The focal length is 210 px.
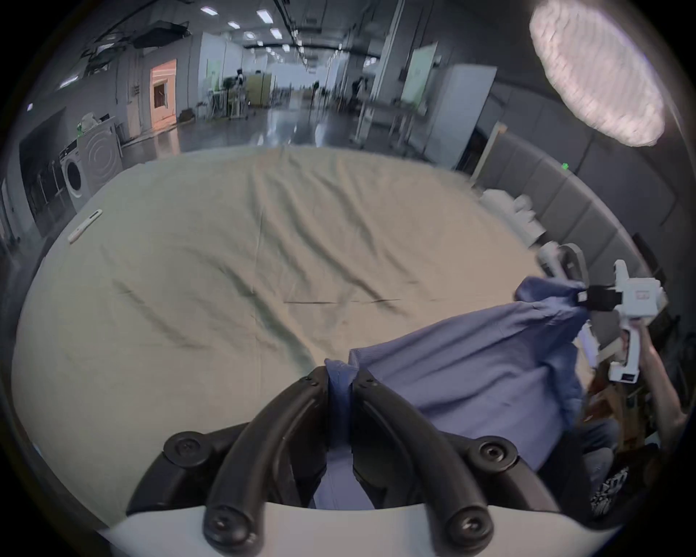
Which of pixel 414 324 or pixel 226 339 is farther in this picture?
pixel 414 324

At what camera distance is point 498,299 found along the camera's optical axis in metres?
0.349

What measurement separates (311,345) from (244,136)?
357.2 centimetres

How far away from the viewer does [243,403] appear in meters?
0.170

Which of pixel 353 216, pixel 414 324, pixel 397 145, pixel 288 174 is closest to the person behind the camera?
pixel 414 324

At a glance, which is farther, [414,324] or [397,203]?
[397,203]

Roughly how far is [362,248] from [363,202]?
0.551 ft

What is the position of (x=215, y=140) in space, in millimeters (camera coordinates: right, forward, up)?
(-2082, 2302, 2190)

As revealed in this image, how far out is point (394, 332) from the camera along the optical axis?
0.858 ft

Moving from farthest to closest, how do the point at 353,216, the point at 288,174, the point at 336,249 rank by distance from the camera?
the point at 288,174, the point at 353,216, the point at 336,249

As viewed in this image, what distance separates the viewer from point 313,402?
7.4 centimetres

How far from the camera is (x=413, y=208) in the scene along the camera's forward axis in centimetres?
50.1

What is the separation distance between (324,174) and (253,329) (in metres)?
0.470

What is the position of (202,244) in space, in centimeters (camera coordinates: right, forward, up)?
(-24.5, 28.8, 5.9)

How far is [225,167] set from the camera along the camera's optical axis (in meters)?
0.491

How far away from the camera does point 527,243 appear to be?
552 millimetres

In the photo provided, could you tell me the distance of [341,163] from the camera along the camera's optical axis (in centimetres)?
62.1

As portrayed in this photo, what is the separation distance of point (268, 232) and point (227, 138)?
341.6 centimetres

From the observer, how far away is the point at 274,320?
0.237 metres

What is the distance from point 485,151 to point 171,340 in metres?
1.438

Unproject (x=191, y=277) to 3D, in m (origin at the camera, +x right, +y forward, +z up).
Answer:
(-0.230, 0.245, 0.002)

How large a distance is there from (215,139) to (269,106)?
3290 millimetres
